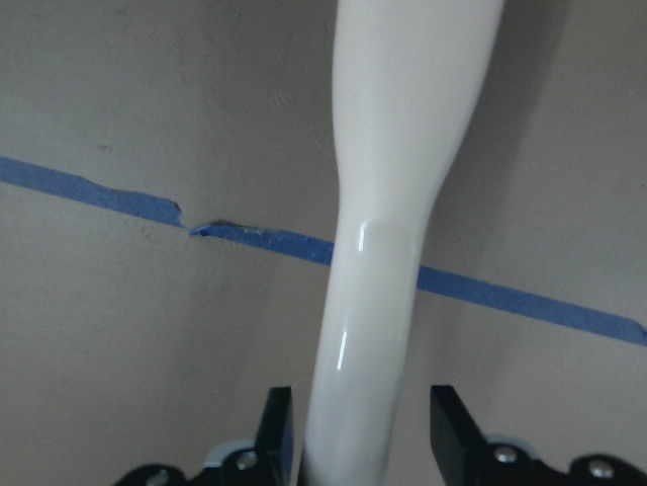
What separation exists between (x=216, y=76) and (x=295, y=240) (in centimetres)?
6.5

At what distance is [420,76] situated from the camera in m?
0.106

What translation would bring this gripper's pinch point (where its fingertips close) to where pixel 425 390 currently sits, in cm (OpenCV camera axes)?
(3.1, 0.5, 4.2)

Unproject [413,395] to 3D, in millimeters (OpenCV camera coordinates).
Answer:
(39, 65, 203)

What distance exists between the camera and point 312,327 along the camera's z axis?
19.5 centimetres

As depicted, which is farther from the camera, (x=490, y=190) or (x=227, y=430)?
(x=227, y=430)

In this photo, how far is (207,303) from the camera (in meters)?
0.193

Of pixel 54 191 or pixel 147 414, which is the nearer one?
pixel 54 191

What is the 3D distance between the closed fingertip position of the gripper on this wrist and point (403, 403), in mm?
51

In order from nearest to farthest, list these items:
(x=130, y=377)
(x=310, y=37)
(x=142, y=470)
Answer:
(x=142, y=470)
(x=310, y=37)
(x=130, y=377)

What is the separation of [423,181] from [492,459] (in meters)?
0.067

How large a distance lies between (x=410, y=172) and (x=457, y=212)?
0.226 ft

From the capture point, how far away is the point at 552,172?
16.8 centimetres

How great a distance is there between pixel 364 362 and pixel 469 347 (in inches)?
3.60

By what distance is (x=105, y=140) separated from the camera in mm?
172

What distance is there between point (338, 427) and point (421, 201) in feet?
0.200

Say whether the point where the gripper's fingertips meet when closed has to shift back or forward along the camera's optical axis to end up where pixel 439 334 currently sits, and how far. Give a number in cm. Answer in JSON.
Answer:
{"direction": "forward", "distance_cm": 3.2}

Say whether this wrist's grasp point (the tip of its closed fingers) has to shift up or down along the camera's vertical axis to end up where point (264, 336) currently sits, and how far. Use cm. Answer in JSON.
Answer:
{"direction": "up", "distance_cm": 1.9}

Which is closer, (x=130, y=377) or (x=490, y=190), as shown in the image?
(x=490, y=190)

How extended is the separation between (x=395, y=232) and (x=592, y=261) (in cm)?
10.7

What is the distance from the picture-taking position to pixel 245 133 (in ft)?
0.554

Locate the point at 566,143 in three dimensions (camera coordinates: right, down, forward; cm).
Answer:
(8.5, -3.6, 16.5)

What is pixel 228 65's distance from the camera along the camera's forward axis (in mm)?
161

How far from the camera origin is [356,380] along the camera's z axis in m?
0.119

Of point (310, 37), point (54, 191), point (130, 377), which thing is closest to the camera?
point (310, 37)

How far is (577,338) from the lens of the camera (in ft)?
0.625

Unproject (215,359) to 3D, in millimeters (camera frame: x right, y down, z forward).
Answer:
(-47, 50, 202)
